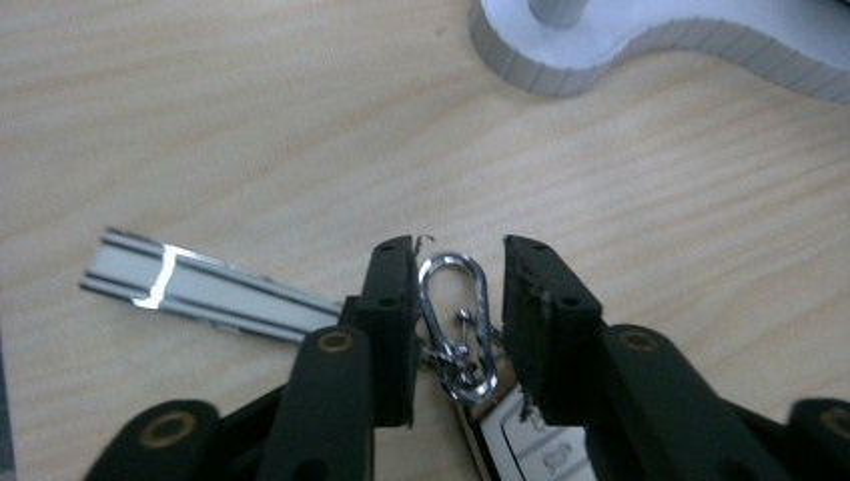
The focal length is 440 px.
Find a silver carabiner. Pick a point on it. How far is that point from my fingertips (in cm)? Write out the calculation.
Where the fingertips would meet: pixel (464, 265), depth ≈ 11.2 cm
Silver carabiner: pixel (468, 385), depth ≈ 11.7 cm
Ahead = object depth - fingertip depth = 11.7 - 11.2 = 0.5 cm
Right of the fingertips ≈ 0.1 cm
Down from the fingertips ≈ 3.3 cm
Straight-line distance = √(ahead² + right² + down²) = √(0.5² + 0.1² + 3.3²) = 3.3 cm
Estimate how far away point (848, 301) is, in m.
0.16
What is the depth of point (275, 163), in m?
0.14
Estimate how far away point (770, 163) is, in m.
0.17
